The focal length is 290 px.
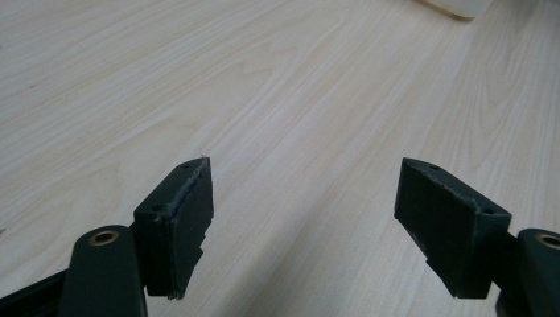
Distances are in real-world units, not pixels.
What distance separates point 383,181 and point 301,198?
0.06 meters

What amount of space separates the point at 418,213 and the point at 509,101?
234 millimetres

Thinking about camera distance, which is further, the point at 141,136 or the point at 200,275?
the point at 141,136

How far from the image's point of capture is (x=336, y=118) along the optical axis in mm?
211

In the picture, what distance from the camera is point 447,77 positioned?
25.7cm

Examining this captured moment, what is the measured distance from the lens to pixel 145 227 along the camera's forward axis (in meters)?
0.07

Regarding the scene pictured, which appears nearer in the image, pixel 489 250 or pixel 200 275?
pixel 489 250

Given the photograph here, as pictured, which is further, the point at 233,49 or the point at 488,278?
the point at 233,49

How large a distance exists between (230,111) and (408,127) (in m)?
0.13

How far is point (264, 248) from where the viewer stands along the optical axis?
5.96 inches

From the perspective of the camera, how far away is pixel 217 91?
8.30 inches

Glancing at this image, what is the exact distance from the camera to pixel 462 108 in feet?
0.77

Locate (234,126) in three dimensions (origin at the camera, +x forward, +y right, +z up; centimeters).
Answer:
(19.5, -3.1, 2.2)

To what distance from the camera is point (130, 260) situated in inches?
2.31

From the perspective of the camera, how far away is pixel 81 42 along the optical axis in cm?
22.2

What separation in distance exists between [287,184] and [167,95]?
10.7cm

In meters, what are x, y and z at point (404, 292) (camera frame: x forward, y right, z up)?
(0.147, 0.065, -0.069)
